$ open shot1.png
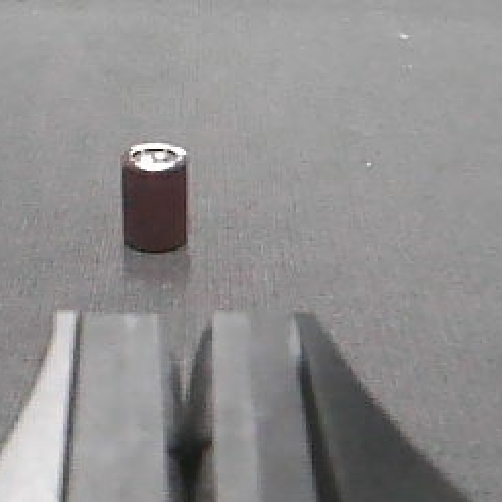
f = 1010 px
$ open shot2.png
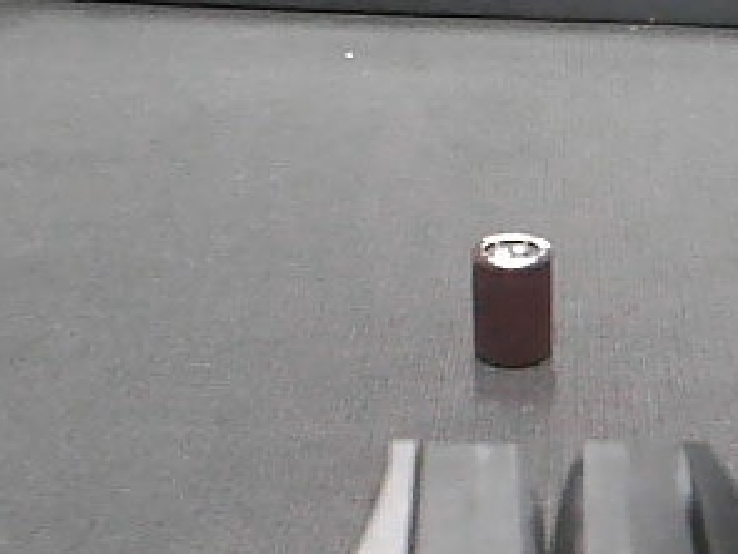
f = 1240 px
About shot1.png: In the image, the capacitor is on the left.
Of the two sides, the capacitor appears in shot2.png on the right.
